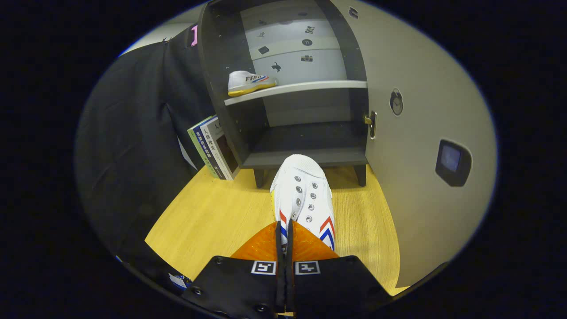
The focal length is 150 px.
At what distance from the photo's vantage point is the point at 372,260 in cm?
18.7

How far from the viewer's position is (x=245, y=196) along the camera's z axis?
0.41 metres

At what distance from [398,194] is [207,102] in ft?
2.86

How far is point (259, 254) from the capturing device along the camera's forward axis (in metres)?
0.08

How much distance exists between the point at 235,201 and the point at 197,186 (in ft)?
0.76

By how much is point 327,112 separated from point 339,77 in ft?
0.55

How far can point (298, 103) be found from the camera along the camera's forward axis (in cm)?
50.2

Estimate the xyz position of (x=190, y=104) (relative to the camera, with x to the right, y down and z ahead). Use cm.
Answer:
(-55.8, -40.5, 63.1)

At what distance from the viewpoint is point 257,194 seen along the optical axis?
412mm

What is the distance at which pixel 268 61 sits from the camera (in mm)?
404

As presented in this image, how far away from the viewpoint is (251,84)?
0.29 metres

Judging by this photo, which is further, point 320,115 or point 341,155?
point 320,115

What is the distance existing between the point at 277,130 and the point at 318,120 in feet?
0.53

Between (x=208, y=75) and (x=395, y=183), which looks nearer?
(x=395, y=183)

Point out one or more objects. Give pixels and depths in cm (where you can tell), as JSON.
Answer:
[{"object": "white shoe", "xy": [303, 195]}, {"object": "small brass latch", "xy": [371, 124], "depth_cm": 22.8}, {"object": "wooden tabletop", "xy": [212, 221], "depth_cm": 34.8}, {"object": "dark shoe cabinet", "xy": [313, 139], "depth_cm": 41.6}]

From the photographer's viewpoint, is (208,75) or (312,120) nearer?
(208,75)

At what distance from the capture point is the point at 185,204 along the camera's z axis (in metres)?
0.42

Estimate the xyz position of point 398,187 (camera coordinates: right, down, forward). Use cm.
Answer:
(15.5, 3.6, 15.7)
